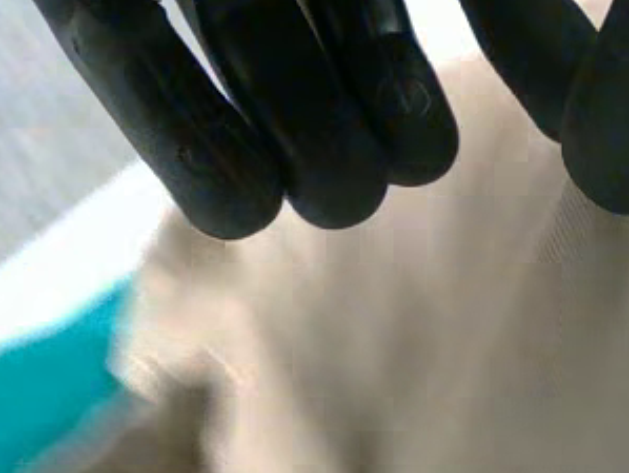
The distance from the camera to the spot at pixel 28,51 is 61.5 cm.
In this image, the depth of the spot at pixel 19,188 is roughly 65.2 cm.
The camera is separated from the spot at pixel 19,89 by 62.4 cm.
